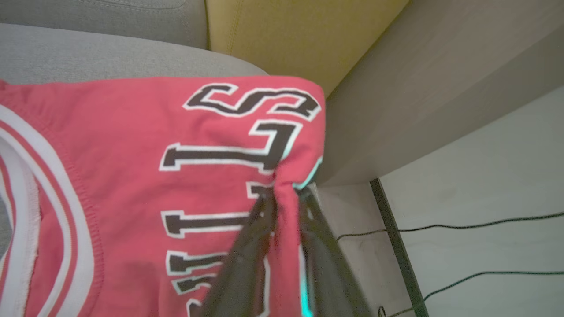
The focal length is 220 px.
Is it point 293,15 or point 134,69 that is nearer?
point 134,69

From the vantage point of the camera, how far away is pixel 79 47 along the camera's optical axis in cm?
23.6

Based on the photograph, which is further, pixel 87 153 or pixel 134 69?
pixel 134 69

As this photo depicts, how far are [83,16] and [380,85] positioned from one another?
0.522m

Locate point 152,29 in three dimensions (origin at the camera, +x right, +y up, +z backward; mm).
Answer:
(-213, 241, -347)

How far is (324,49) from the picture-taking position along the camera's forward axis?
397 millimetres

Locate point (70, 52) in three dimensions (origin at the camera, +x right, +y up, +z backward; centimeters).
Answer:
(-23.4, 13.8, -22.7)

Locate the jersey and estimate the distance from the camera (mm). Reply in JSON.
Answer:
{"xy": [110, 154], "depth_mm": 131}

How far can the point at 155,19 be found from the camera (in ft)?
1.125

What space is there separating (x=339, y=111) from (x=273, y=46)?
26.8 centimetres

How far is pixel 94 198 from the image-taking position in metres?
0.126

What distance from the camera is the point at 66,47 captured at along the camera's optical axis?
229 mm

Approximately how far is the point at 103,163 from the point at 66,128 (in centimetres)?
3.7

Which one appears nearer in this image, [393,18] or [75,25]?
[75,25]

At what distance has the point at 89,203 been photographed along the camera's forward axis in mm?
125

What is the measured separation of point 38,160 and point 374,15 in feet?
1.496

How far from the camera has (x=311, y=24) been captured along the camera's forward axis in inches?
13.63

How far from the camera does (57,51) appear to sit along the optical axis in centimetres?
22.1
